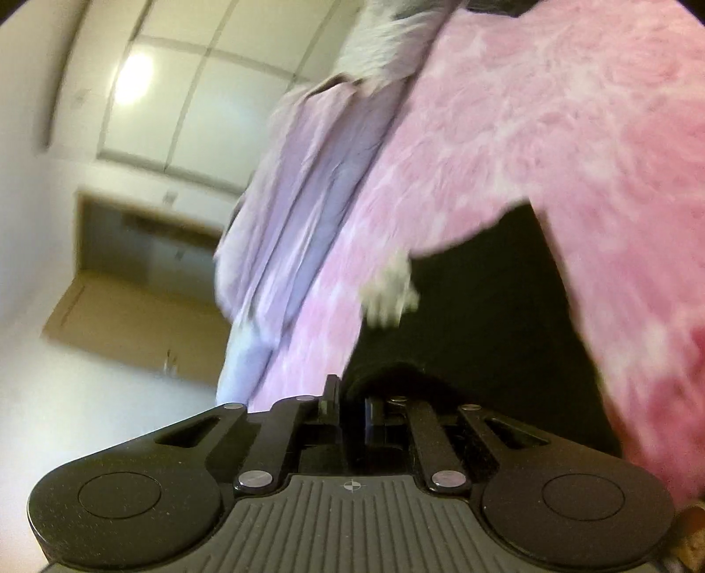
Query: Depth to the spot at (271, 456), please. In metres, please. Answer in JSON.
Result: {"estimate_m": 0.066}
Query: Measure the spot at (103, 292) to the spot at (427, 267), straight line. In metres, please. Answer in JSON.
Result: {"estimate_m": 2.822}
Query: Between the spot at (427, 267) and the spot at (409, 250), which is nearer the lens? Answer in JSON.
Result: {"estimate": "spot at (427, 267)"}
Query: Depth-wise, how much farther is the spot at (103, 292) than the spot at (443, 455), in metres? Answer in JSON.
Result: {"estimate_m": 2.165}
Query: Is the spot at (412, 422) nearer than 0.1 m to the camera or not? Answer in JSON.
Result: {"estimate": true}
Query: For this image, determine the depth of the spot at (482, 143). In metres, please. Answer in JSON.
Result: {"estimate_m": 0.394}
Query: I want to know how far the spot at (271, 456) is from the spot at (412, 422). In metres, please. Answer in JSON.
Result: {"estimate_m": 0.038}
